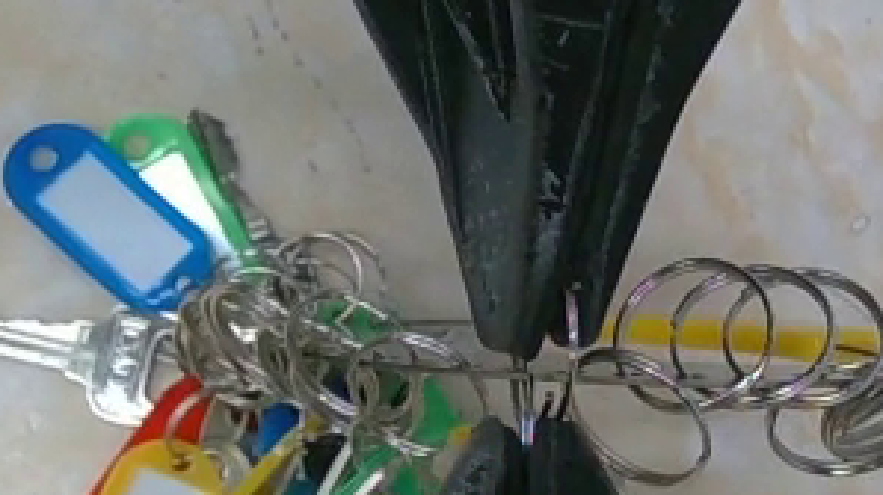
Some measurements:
<question>Not the length, the width: how wide is the blue tag at x=81, y=197?</question>
<answer>2.1 centimeters</answer>
<question>How long is the blue tag at x=81, y=197 from one end to the other?</question>
<answer>4.7 centimeters</answer>
<question>What's the range from the camera to the blue tag at x=81, y=197?</question>
<answer>23.7 centimeters</answer>
